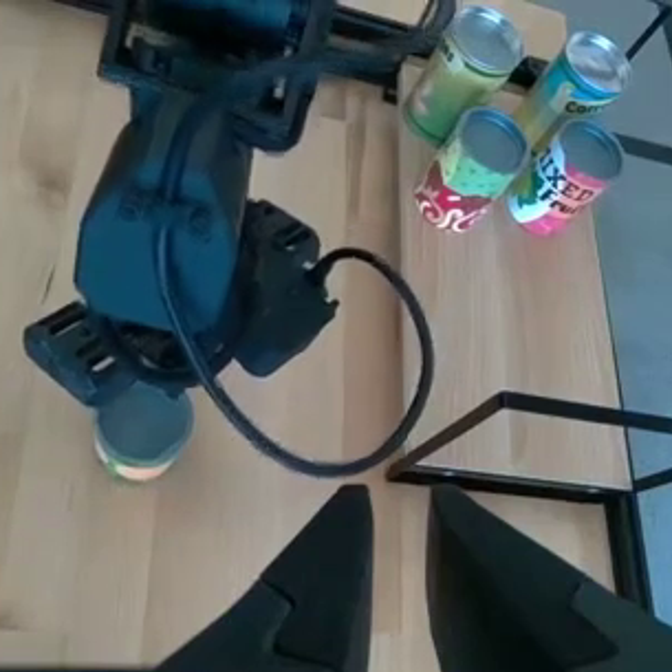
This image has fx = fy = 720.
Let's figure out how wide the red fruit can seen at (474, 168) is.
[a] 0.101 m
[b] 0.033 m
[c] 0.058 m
c
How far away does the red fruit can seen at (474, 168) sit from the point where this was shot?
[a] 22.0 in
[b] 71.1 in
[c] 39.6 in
a
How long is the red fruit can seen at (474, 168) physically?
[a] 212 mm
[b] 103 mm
b
